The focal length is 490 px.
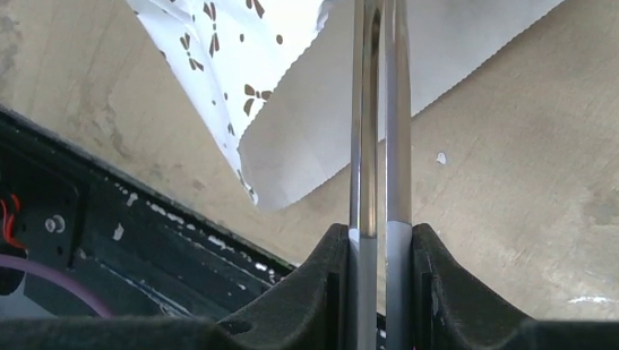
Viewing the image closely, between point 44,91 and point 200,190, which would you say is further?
point 44,91

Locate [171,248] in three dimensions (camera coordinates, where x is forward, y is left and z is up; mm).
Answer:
(344, 91, -49)

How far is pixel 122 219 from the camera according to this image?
36.3cm

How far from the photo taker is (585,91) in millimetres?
205

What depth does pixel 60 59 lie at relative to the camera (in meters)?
0.375

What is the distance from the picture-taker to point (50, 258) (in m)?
0.396

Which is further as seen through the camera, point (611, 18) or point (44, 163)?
point (44, 163)

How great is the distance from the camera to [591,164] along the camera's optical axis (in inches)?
8.17

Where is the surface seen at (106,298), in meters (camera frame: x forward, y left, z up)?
(0.378, 0.145, -0.090)

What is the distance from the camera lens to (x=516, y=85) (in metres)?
0.220

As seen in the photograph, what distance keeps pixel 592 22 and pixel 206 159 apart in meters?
0.232

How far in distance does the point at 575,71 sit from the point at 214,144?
0.693 ft

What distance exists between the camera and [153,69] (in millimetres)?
333

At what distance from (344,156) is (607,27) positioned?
5.63 inches

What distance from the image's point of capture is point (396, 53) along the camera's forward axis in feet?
0.422

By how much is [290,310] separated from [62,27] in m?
0.353

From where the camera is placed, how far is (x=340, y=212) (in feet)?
0.914

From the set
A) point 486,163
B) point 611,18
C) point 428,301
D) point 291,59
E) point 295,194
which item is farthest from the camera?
point 295,194

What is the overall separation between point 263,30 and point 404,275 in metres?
0.073

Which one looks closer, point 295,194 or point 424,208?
point 424,208

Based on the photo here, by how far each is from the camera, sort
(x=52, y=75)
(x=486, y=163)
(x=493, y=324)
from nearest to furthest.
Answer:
(x=493, y=324)
(x=486, y=163)
(x=52, y=75)

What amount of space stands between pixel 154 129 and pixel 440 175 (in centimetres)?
19.5

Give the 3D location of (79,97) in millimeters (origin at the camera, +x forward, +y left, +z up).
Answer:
(371, 159, 54)
